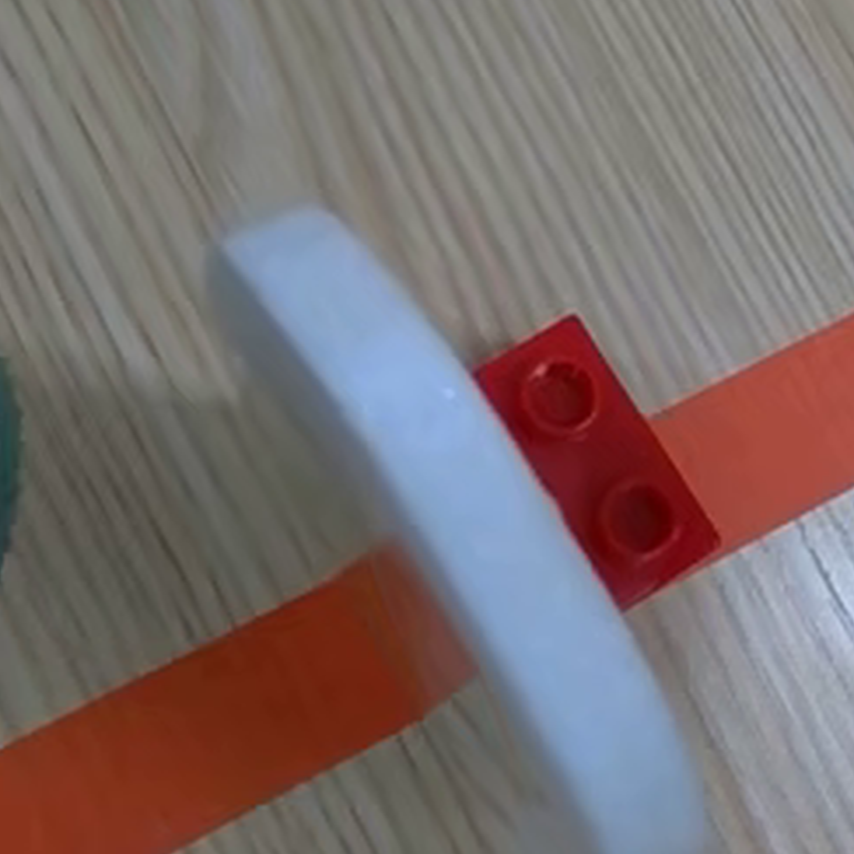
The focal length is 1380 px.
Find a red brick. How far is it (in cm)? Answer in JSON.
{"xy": [600, 456], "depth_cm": 18.2}
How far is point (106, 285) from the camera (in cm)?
17.8
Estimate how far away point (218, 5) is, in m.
0.187
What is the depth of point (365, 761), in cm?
17.2
